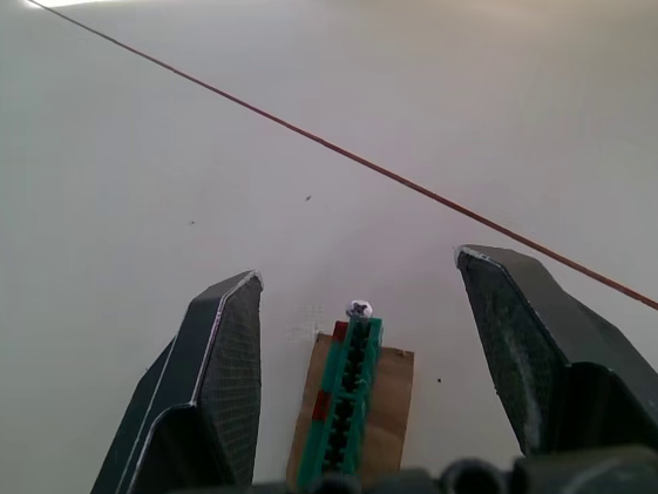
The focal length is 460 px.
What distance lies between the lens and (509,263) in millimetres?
82

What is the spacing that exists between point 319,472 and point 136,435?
60 millimetres

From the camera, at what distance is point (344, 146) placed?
202 millimetres

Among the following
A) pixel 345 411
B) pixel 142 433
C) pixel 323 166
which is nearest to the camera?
pixel 142 433

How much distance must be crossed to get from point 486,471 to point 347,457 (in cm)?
5.4

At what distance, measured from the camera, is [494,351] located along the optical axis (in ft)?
0.28

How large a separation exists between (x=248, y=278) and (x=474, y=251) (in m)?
0.05

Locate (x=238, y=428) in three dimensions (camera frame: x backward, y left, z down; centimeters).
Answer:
(-7.4, 1.5, 3.0)

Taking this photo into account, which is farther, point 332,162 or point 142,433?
point 332,162

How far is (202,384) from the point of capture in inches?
2.54

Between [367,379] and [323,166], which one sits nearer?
[367,379]

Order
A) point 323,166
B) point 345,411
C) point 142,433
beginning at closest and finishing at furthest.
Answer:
point 142,433
point 345,411
point 323,166

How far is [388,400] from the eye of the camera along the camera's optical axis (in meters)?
0.12

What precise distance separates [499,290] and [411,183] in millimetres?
108

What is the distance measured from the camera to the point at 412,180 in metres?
0.18

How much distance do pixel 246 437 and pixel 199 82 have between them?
0.766 ft

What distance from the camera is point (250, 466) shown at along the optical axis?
78mm

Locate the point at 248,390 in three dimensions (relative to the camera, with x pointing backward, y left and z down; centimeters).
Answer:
(-8.1, 1.5, 2.6)

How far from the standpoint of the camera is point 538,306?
0.07 meters

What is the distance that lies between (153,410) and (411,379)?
7.8 cm

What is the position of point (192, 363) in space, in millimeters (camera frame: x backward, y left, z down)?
(-68, 20, 17)

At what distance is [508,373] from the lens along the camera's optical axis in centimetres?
7.8

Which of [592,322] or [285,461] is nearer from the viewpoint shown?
[592,322]
